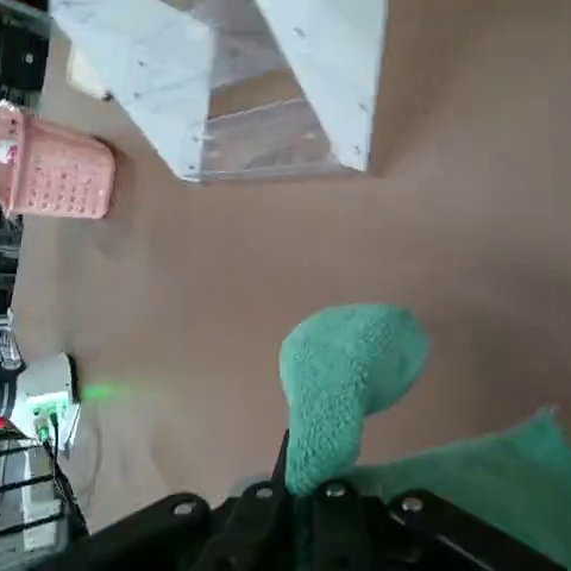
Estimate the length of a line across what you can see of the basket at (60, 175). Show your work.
Real size ≈ 17.3 cm
Edges: (49, 215), (53, 123)
Size in pixels = √((53 − 49)² + (215 − 123)²) = 92 px
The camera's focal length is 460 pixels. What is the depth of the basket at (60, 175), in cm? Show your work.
Distance = focal length × real size / size in pixels = 460 × 17.3 / 92 = 86.5 cm
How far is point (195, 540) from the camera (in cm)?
9.9
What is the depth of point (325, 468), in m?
0.12
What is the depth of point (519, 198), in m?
0.37
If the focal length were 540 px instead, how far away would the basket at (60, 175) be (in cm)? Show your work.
Distance = focal length × real size / size in pixels = 540 × 17.3 / 92 = 101.5 cm
